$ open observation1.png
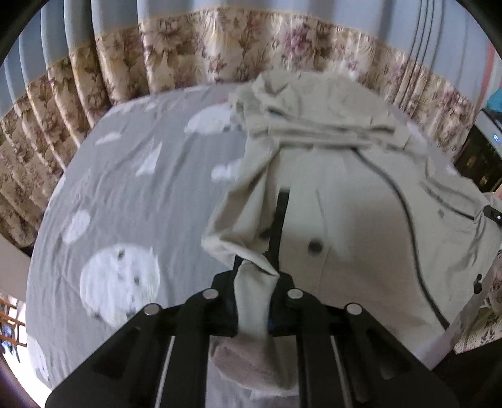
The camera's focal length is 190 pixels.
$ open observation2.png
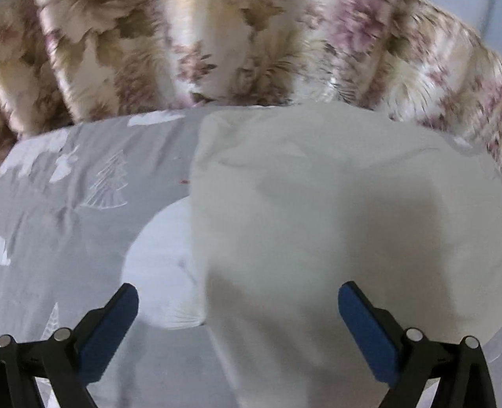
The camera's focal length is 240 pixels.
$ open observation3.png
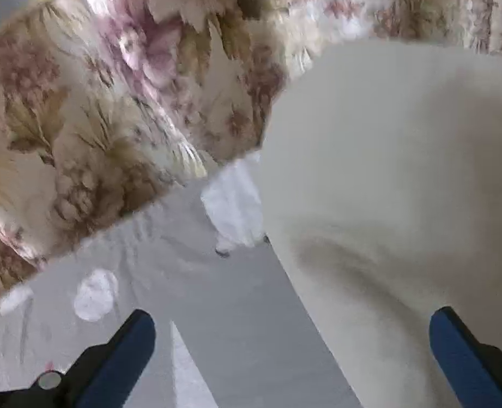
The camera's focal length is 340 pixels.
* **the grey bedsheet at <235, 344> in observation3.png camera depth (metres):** 0.233
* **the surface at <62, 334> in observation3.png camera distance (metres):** 0.288
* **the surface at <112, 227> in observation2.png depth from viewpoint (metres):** 0.193
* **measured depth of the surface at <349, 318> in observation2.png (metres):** 0.092
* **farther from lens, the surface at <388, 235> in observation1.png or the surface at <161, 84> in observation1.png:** surface at <161, 84> in observation1.png
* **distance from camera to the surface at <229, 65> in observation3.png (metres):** 0.376
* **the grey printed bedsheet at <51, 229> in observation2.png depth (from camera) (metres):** 0.182
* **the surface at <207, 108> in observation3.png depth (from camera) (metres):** 0.367
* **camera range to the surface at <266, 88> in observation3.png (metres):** 0.458
